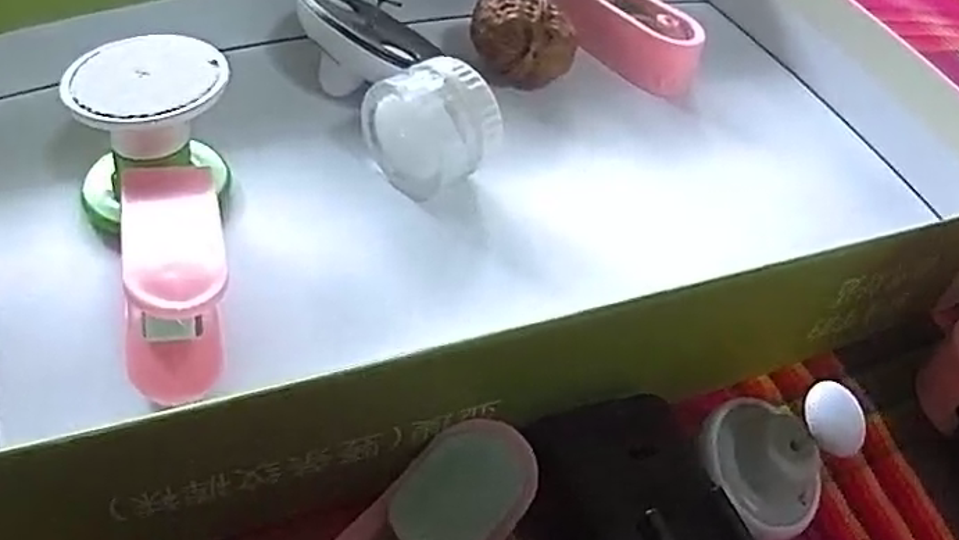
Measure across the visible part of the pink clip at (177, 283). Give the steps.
Real span ≈ 1.7 cm
Edge pixels: (124, 285), (227, 282)
Span in pixels = sqrt((227 - 124)^2 + (285 - 282)^2) = 103 px
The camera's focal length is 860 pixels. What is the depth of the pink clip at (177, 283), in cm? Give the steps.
Distance = focal length * real span / span in pixels = 860 * 1.7 / 103 = 14.2 cm
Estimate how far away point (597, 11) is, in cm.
22.3
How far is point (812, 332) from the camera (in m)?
0.152
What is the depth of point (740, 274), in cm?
12.6
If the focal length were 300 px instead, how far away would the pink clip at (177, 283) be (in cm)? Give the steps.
Distance = focal length * real span / span in pixels = 300 * 1.7 / 103 = 5.0 cm
